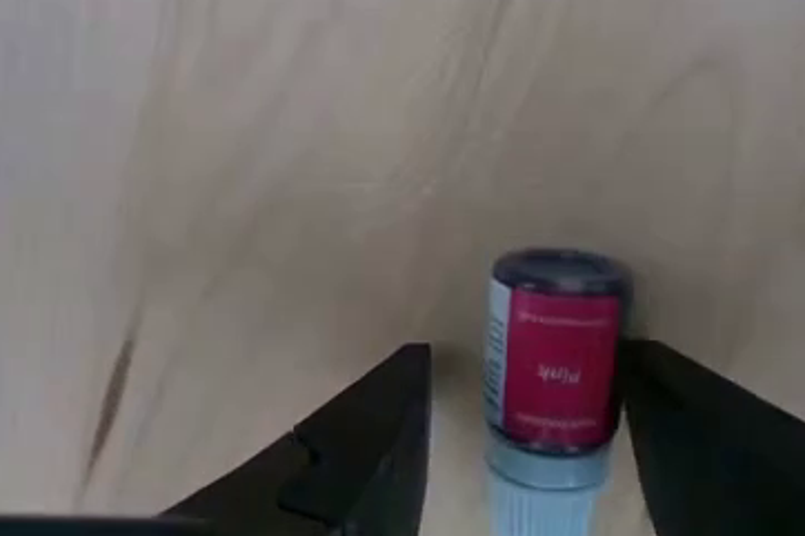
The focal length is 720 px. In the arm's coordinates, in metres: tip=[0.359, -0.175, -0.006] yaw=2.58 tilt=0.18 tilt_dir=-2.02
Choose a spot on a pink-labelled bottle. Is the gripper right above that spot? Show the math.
Pink-labelled bottle: pixel (554, 394)
Going straight down, the gripper lands at: (508, 374)
Offset right in the image ≈ 0.006 m
Offset up in the image ≈ 0.002 m
Image right, in the arm's axes = (cos(yaw), sin(yaw)) = (cos(2.58), sin(2.58)) = (-0.846, 0.533)
Image up, in the arm's axes = (-sin(yaw), cos(yaw)) = (-0.533, -0.846)
Move = offset right × image right + offset up × image up = 0.006 × (-0.846, 0.533) + 0.002 × (-0.533, -0.846) = (-0.006, 0.002) m
Goal = tip + move = (0.359, -0.175) + (-0.006, 0.002) = (0.353, -0.173) m
Distance to move = √((-0.006)² + 0.002²) = 0.006 m
Lined up (within 0.02 m)? 0.006 < 0.02, so yes
